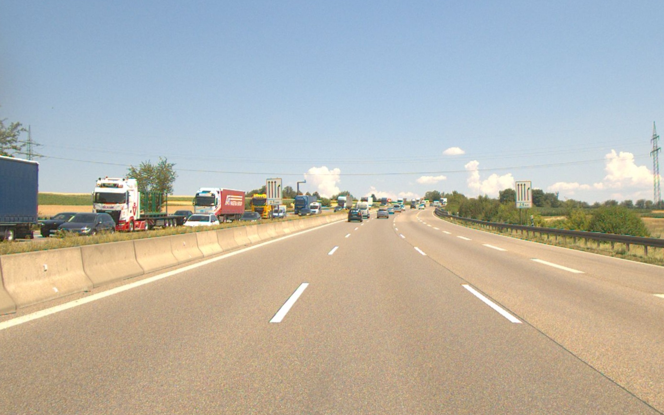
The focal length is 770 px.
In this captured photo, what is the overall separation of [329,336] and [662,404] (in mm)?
4468

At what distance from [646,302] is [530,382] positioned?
7.62 m

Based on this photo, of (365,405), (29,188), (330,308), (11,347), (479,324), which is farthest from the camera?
(29,188)

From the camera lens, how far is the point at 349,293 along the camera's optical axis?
49.1 ft

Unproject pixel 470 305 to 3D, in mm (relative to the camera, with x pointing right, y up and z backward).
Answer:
(2398, -1618, -13262)

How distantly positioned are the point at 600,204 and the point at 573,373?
39663 millimetres

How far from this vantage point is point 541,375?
296 inches

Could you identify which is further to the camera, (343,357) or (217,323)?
(217,323)

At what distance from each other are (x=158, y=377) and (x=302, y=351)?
1872mm

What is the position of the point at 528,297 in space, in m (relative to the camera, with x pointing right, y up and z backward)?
(3.76, -1.64, -14.62)

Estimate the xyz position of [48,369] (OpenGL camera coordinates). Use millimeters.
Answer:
(-2781, -1513, -7776)

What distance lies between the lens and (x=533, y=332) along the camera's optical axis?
1019 cm

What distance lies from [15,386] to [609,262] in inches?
858

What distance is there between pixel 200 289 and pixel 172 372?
840cm

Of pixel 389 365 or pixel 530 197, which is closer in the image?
pixel 389 365

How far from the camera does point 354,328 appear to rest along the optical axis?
34.4ft

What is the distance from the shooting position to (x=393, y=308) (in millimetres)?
12707

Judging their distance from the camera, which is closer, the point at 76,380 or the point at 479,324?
the point at 76,380

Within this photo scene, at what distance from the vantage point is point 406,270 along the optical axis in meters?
20.9

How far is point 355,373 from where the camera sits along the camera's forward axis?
7535 mm

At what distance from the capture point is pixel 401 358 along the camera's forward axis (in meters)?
8.35

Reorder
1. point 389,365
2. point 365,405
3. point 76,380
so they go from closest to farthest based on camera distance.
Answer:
point 365,405, point 76,380, point 389,365

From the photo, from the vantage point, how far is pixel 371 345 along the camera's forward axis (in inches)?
359
